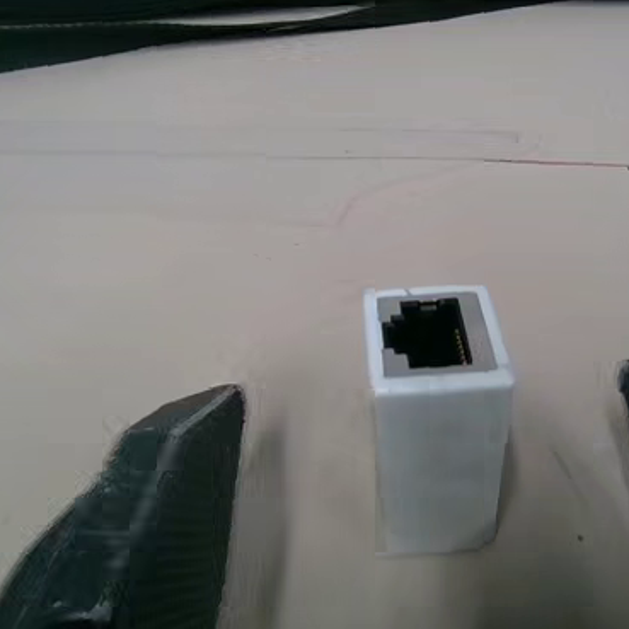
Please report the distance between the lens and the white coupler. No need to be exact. 8 cm
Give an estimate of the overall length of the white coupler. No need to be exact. 4 cm
